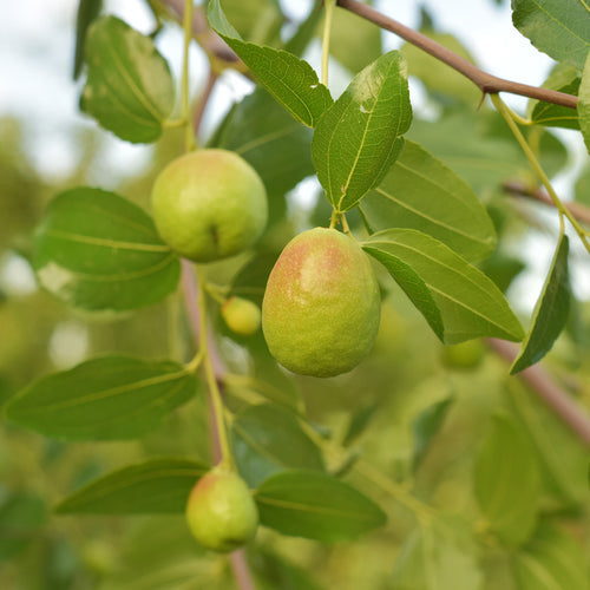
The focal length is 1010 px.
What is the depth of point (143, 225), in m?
0.28
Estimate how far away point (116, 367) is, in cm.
27.2
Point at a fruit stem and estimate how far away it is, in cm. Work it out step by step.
Pixel: (212, 379)
Endpoints: (196, 268), (229, 469)
Span in the image = sqrt((229 - 196)^2 + (469 - 268)^2) = 204 px
Physical span ≈ 5.4 cm
Depth = focal length * physical span / span in the image = 1010 * 5.4 / 204 = 26.7 cm
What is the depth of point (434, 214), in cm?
23.6
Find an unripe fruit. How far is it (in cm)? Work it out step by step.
Pixel: (321, 305)
Endpoints: (315, 375), (327, 229)
Span in the image = sqrt((327 - 315)^2 + (375 - 229)^2) = 146 px
Physical span ≈ 2.9 cm
Depth = focal length * physical span / span in the image = 1010 * 2.9 / 146 = 20.1 cm
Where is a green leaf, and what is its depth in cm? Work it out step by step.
Pixel: (103, 399)
Endpoints: (6, 413), (195, 382)
Span in the image = sqrt((195 - 6)^2 + (413 - 382)^2) = 192 px
Physical span ≈ 5.1 cm
Depth = focal length * physical span / span in the image = 1010 * 5.1 / 192 = 26.8 cm
